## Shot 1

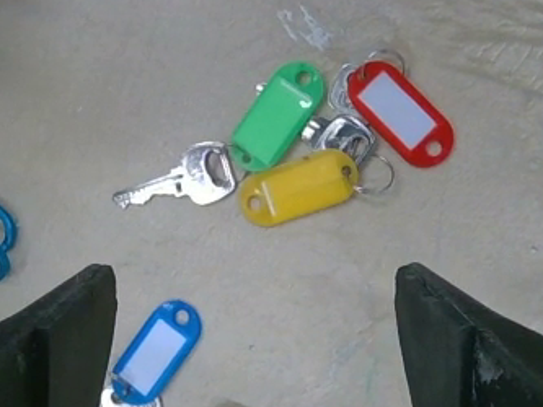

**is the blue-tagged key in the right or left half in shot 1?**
left

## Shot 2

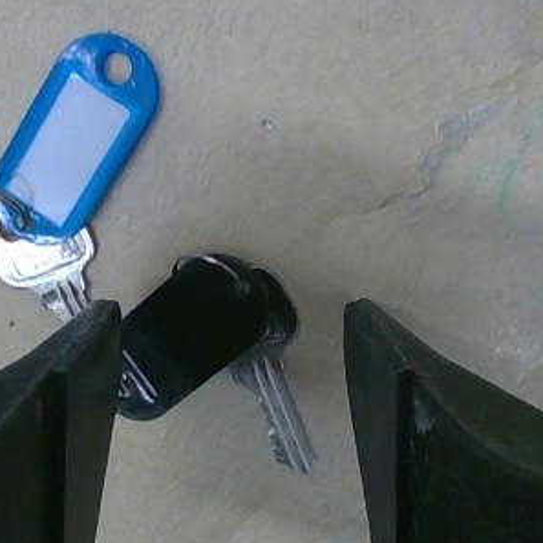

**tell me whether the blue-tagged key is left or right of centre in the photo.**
left

